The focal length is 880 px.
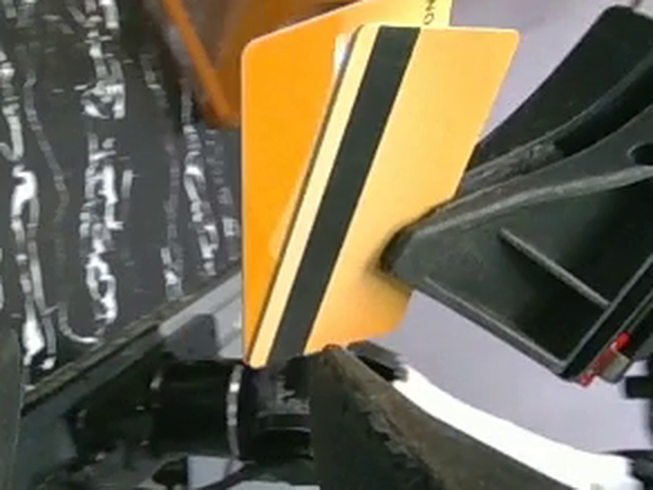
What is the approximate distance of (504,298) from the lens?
25.4 cm

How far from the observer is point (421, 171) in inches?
8.34

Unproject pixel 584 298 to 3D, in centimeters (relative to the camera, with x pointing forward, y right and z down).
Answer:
(26.5, 7.2, 1.5)

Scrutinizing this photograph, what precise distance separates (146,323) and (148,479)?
0.098 m

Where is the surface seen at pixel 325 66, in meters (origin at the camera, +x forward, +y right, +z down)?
(0.172, -0.001, -0.034)

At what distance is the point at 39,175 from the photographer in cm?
44.2

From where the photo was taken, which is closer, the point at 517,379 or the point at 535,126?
the point at 535,126

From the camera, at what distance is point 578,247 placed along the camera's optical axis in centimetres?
26.6

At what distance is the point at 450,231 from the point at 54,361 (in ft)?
0.949

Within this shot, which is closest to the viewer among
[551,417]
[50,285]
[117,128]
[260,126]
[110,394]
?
[260,126]

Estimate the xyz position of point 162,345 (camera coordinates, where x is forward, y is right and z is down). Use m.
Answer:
(0.561, -0.107, 0.065)

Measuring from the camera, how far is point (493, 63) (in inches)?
8.17

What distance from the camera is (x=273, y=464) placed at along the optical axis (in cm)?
49.2

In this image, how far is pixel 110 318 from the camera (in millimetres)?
509

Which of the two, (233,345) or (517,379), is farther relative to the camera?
(517,379)

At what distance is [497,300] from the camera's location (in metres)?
0.253

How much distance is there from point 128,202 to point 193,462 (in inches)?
7.33

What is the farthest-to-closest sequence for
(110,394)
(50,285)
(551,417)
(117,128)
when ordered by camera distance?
(551,417) → (117,128) → (110,394) → (50,285)

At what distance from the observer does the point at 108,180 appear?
51.4 cm

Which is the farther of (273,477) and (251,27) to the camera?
(251,27)

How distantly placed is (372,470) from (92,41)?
44.4cm
